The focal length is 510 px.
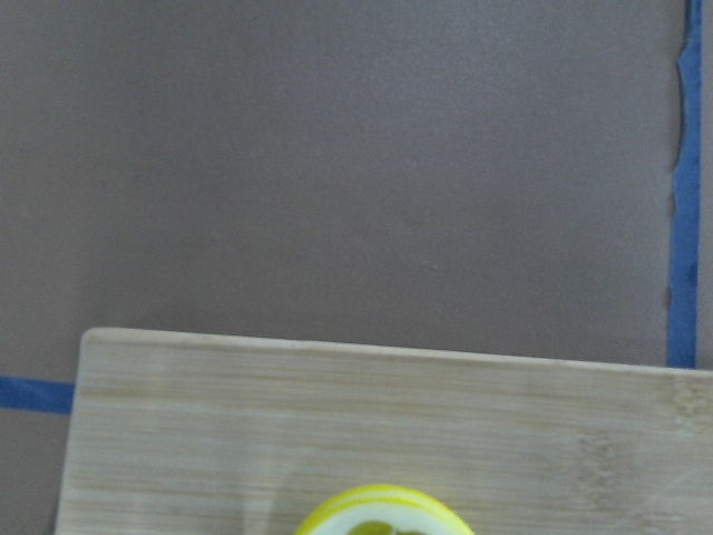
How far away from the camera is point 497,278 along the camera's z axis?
180 mm

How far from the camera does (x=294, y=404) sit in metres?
0.152

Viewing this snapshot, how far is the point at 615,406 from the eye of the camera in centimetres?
15.4

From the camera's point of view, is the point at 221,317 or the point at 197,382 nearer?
the point at 197,382

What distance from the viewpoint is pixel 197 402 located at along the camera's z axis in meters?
0.151

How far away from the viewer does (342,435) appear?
0.151 metres

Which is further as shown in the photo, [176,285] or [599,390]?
[176,285]

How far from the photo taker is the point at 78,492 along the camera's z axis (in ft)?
0.481

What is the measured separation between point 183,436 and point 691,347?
0.170 metres

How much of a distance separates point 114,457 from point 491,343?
12.3 cm

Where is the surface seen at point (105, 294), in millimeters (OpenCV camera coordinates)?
(-86, 10, 175)

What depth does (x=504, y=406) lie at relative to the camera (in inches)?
6.03

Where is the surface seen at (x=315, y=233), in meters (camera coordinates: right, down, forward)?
(-0.015, -0.011, 0.180)

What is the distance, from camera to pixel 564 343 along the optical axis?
0.177m

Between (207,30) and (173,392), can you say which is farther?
(207,30)

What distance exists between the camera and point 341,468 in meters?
0.150

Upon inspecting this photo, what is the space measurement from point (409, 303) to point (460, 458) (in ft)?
0.172

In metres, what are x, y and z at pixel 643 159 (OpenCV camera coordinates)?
(0.104, -0.038, 0.187)

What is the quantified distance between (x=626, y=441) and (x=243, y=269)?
0.434 ft

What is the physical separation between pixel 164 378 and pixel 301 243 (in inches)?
2.44

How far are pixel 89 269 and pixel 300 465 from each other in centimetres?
9.8
